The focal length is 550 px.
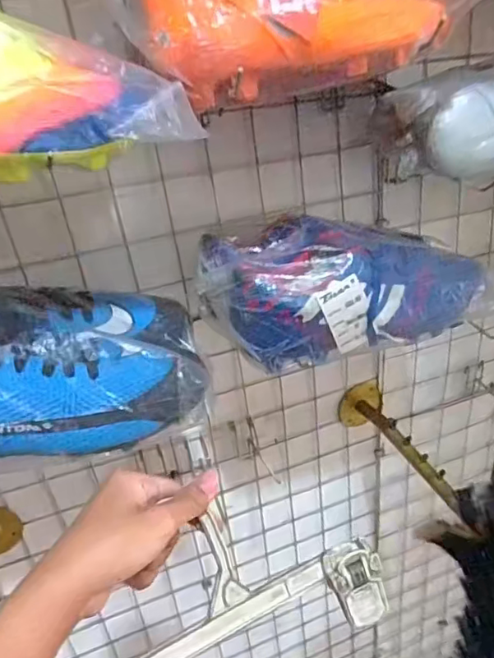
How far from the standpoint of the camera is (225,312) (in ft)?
1.64

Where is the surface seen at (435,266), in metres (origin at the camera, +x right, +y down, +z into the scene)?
(0.173, -0.057, 0.498)

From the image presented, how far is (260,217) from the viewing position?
610 mm

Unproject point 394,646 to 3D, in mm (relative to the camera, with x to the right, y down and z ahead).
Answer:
(308, 664, 1068)

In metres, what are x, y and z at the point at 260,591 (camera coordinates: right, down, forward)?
(0.010, 0.184, 0.369)

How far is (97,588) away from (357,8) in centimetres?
40.9

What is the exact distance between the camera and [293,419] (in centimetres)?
74.1

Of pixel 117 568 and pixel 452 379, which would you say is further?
pixel 452 379

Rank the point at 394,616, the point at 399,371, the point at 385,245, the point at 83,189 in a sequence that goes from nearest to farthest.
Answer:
the point at 385,245
the point at 83,189
the point at 399,371
the point at 394,616

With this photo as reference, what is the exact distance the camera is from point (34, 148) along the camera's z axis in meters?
0.35

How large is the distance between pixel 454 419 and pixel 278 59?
634 millimetres

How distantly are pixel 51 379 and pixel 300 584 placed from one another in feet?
0.78

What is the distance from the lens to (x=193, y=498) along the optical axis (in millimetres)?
355

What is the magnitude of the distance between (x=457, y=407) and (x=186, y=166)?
0.55m

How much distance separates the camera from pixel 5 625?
270mm

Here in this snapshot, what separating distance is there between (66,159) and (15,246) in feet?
0.68

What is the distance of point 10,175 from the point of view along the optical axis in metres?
0.35

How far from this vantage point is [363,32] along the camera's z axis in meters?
0.40

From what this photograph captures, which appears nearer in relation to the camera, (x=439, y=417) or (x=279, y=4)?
(x=279, y=4)

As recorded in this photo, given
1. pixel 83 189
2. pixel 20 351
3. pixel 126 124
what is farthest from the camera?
pixel 83 189

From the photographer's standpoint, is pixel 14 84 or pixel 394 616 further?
pixel 394 616

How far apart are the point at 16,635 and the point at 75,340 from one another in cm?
21.4

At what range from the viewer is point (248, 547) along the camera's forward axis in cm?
80.6
